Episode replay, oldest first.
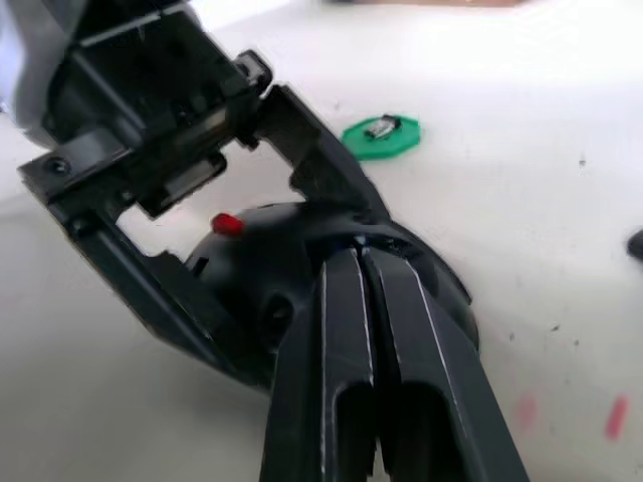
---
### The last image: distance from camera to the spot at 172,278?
98 millimetres

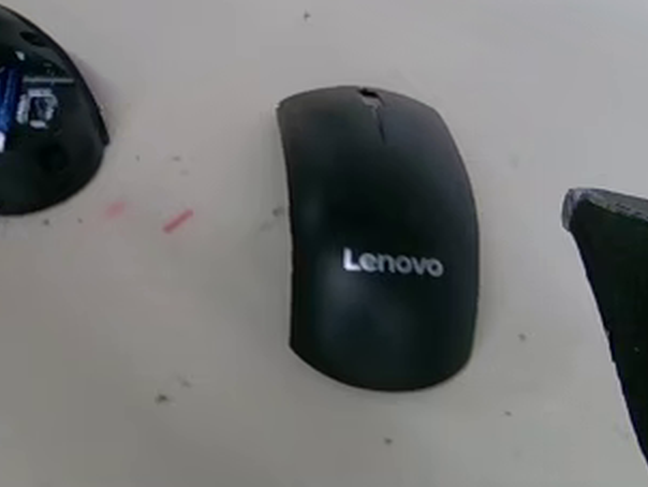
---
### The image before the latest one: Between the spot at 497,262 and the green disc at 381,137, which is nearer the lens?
the spot at 497,262

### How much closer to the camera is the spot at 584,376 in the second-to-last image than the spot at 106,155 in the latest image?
167 millimetres

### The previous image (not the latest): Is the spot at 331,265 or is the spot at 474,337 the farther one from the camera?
the spot at 474,337

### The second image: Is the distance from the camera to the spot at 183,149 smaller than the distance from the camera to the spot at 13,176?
no

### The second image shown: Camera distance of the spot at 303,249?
234 millimetres

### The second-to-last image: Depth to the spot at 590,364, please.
107 millimetres

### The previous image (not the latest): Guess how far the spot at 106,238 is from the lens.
101 millimetres

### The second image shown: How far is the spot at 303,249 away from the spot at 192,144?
70 millimetres

